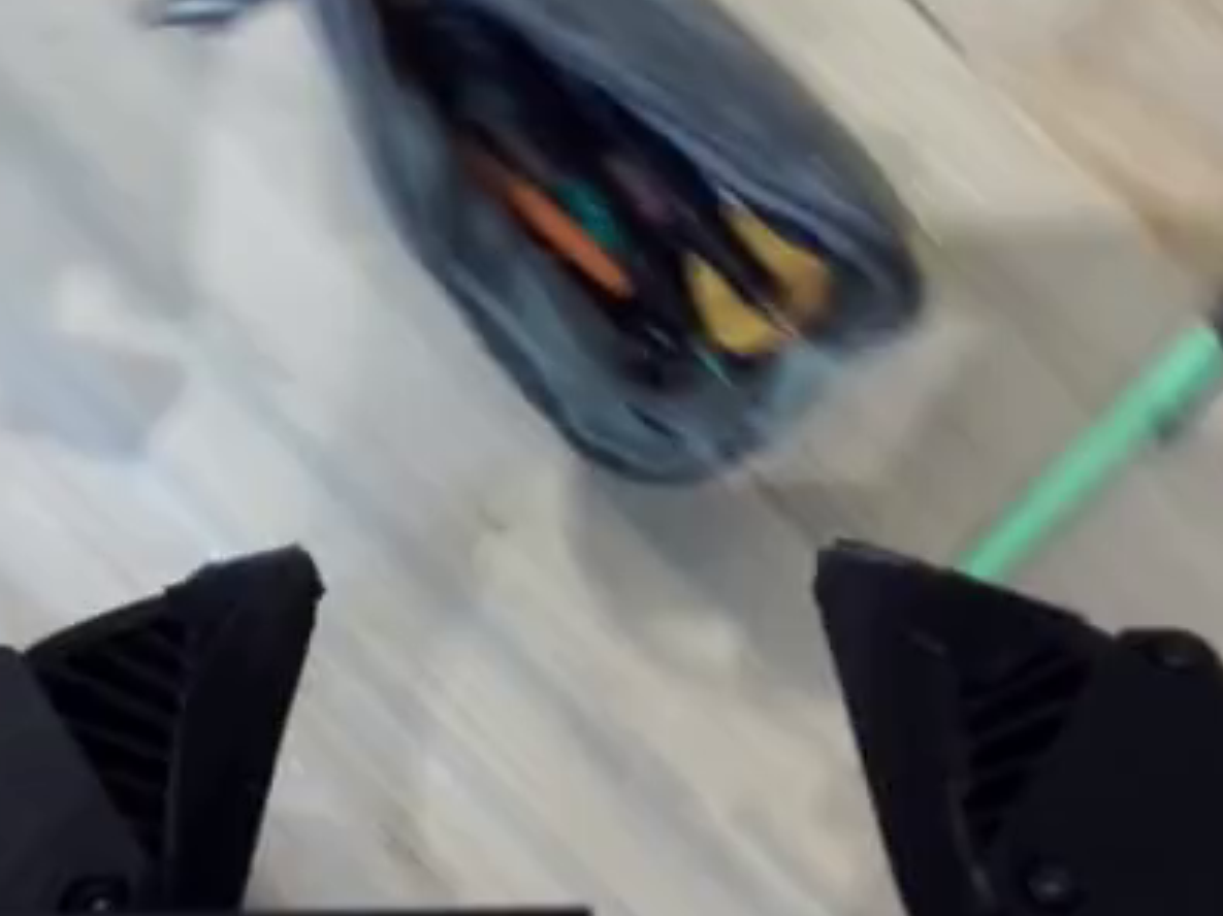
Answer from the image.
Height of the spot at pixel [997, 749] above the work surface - 26.2 centimetres
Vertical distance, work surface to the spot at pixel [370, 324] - 0.0 centimetres
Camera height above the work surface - 36.9 centimetres
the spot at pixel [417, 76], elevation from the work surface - 7.5 centimetres
